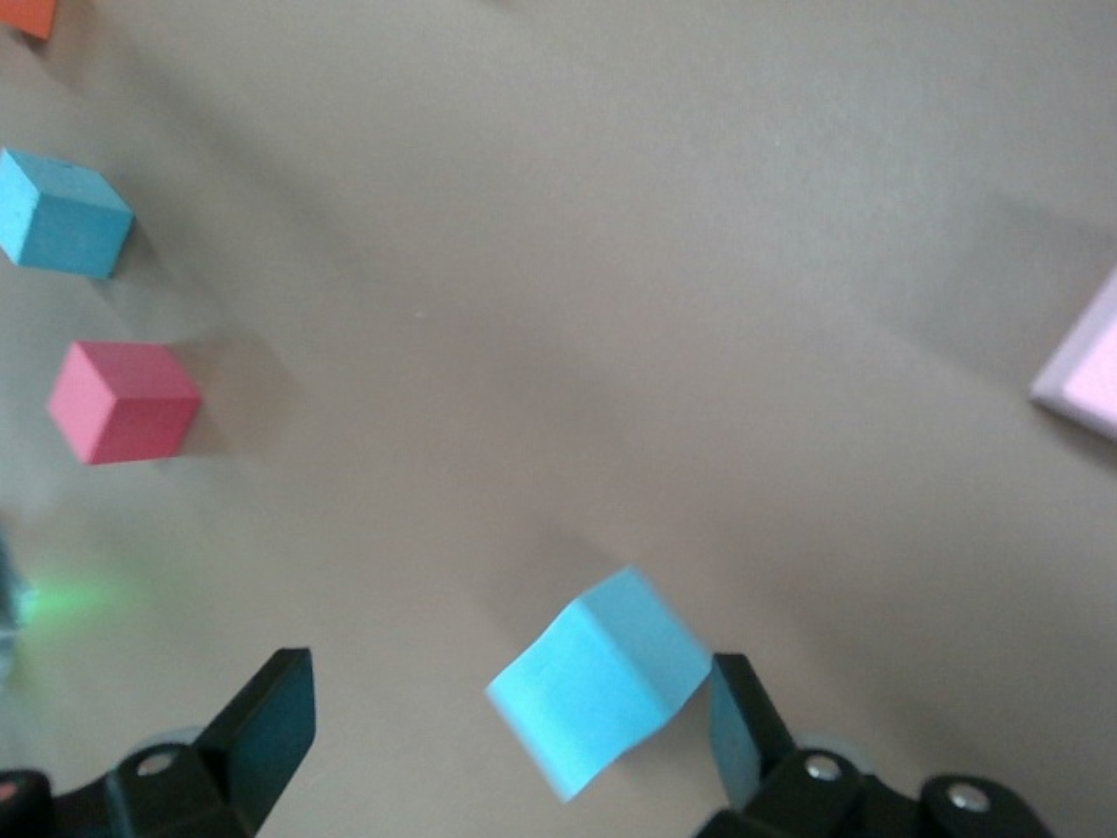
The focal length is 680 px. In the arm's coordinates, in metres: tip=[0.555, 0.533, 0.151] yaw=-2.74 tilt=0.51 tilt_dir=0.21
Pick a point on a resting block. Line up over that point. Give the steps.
Resting block: pixel (126, 402)
Spot straight below the gripper: (706, 544)
Gap right in the image ≈ -0.364 m
Gap up in the image ≈ 0.068 m
Image right, in the arm's axes = (cos(yaw), sin(yaw)) = (cos(-2.74), sin(-2.74)) = (-0.920, -0.391)
Image up, in the arm's axes = (-sin(yaw), cos(yaw)) = (0.391, -0.920)
Move = gap right × image right + gap up × image up = -0.364 × (-0.920, -0.391) + 0.068 × (0.391, -0.920) = (0.361, 0.080) m
Goal = tip + move = (0.555, 0.533) + (0.361, 0.080) = (0.916, 0.613) m
Length of the move = √(0.361² + 0.080²) = 0.370 m
Lined up to begin with (within 0.02 m)? 0.370 ≥ 0.02, so no
